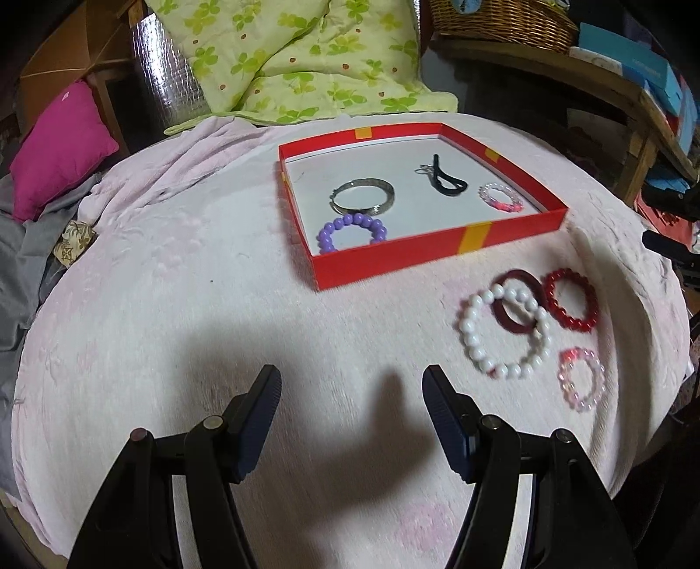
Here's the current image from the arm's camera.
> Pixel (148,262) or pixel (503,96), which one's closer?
pixel (148,262)
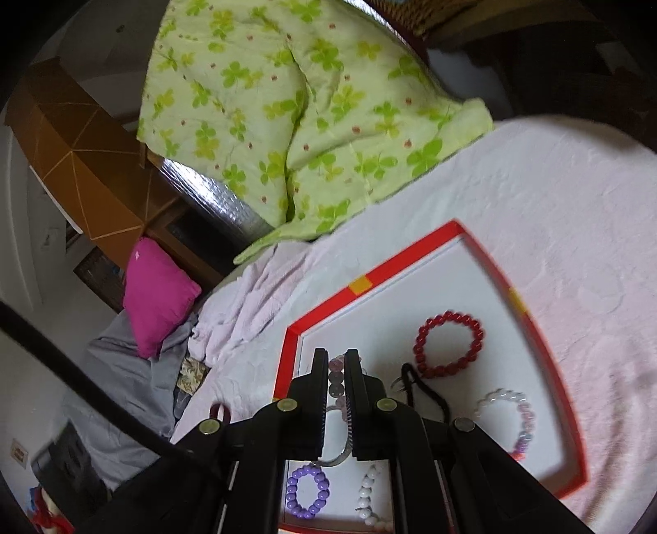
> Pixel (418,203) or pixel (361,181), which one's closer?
pixel (418,203)
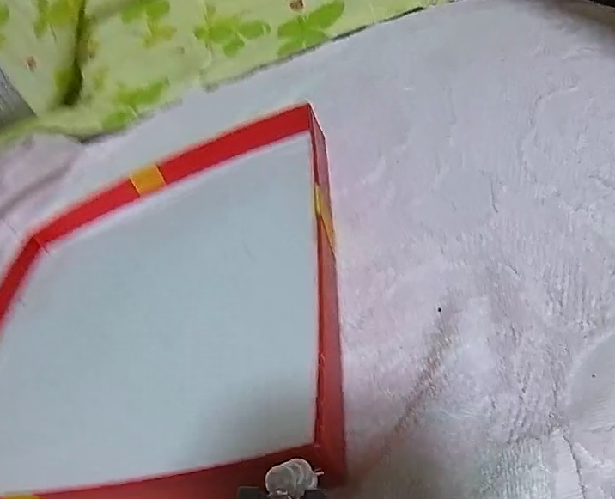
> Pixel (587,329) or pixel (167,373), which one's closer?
pixel (587,329)
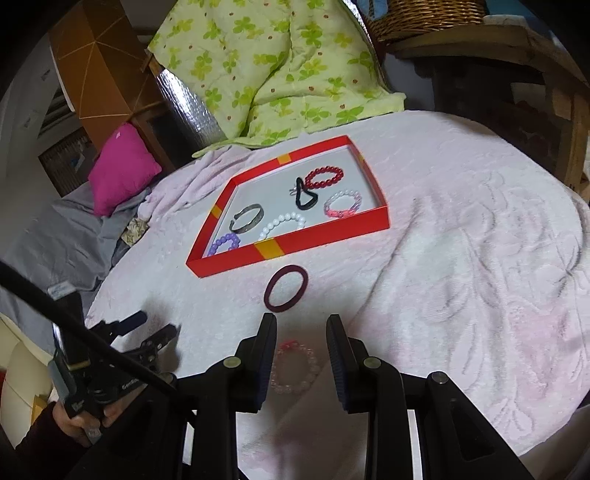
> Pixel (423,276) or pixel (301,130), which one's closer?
pixel (423,276)
